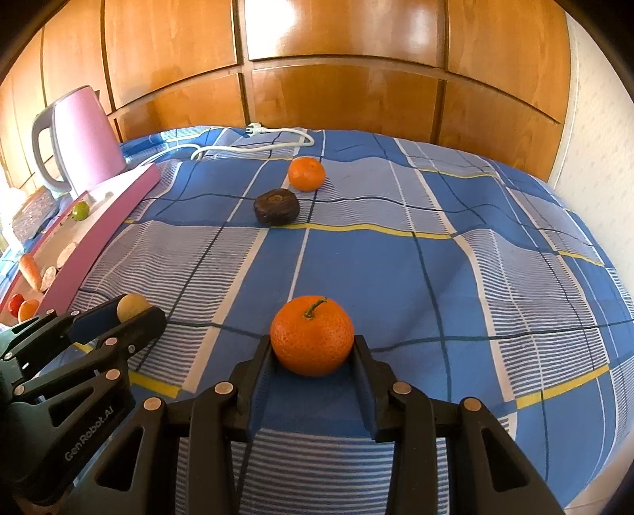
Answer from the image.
> I need the 3D location of the mandarin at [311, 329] in the camera's coordinate frame (x right, y down, z forward). What is it in centimetres?
[0.0, 2.2, 9.8]
